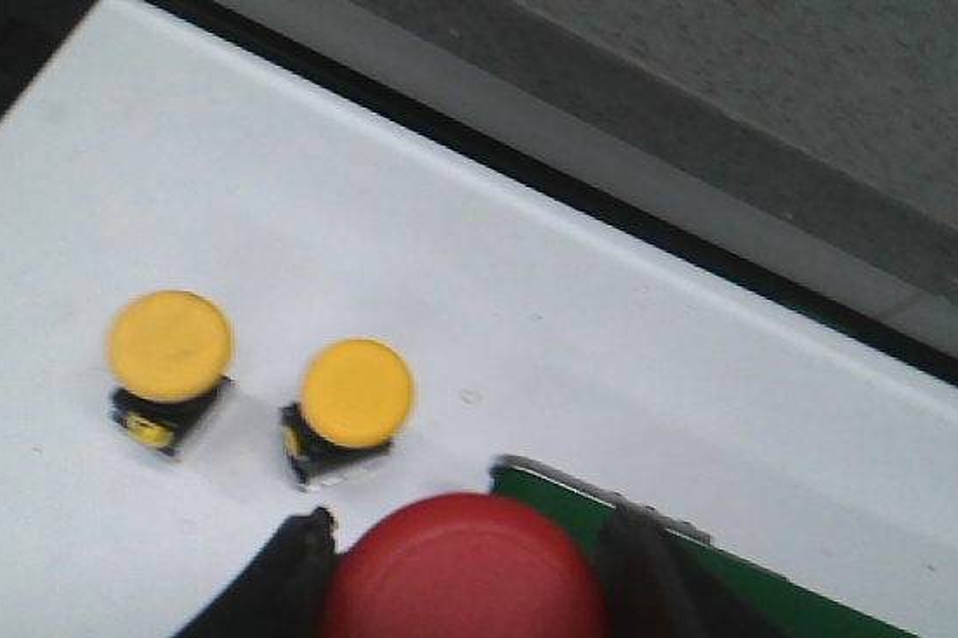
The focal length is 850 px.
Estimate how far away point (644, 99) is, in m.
0.347
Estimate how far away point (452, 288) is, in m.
0.390
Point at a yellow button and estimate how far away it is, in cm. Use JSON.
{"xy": [170, 342], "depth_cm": 27.1}
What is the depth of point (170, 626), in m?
0.309
